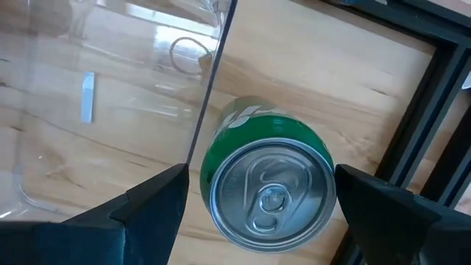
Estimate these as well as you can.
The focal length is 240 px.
Where in the image can you see a black frame rail?
(x=419, y=126)
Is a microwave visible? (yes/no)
no
Where in the image can you see a green soda can?
(x=268, y=183)
